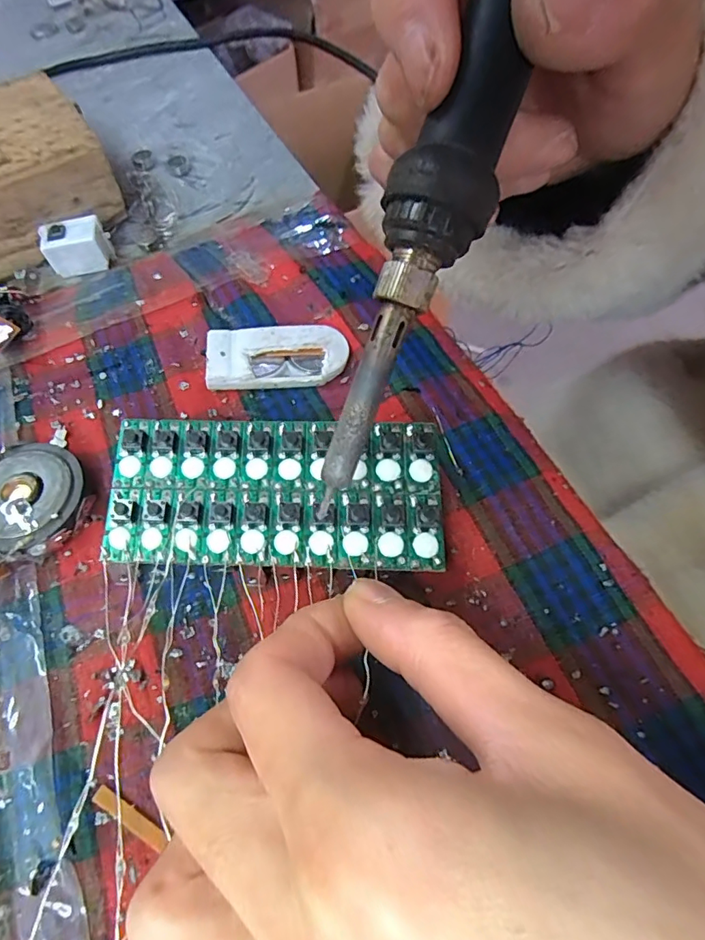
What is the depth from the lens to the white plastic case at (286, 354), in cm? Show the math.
Edges: (205, 362), (350, 353)
Real size parallel to the image plane ≈ 5.3 cm
Size in the image = √((350 - 205)² + (362 - 353)²) = 145 px
Focal length ≈ 510 px
Depth = focal length × real size / size in the image = 510 × 5.3 / 145 = 18.6 cm
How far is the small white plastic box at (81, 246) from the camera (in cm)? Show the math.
Edges: (41, 254), (108, 239)
Real size parallel to the image plane ≈ 3.0 cm
Size in the image = √((108 - 41)² + (254 - 239)²) = 69 px
Depth = focal length × real size / size in the image = 510 × 3.0 / 69 = 22.2 cm
